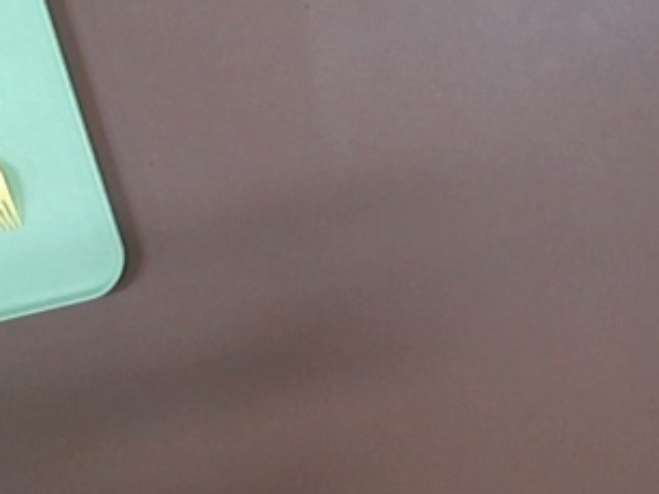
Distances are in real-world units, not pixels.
<question>How far is it from point (56, 299) over to point (11, 50)?</question>
<answer>0.188 meters</answer>
<question>Depth of point (569, 269) from the viewer?</question>
<answer>0.610 meters</answer>
<question>what is distance of point (11, 50) to the camera</question>
<answer>0.629 meters</answer>
<question>Report the depth value at point (548, 299).</question>
<answer>0.617 meters</answer>
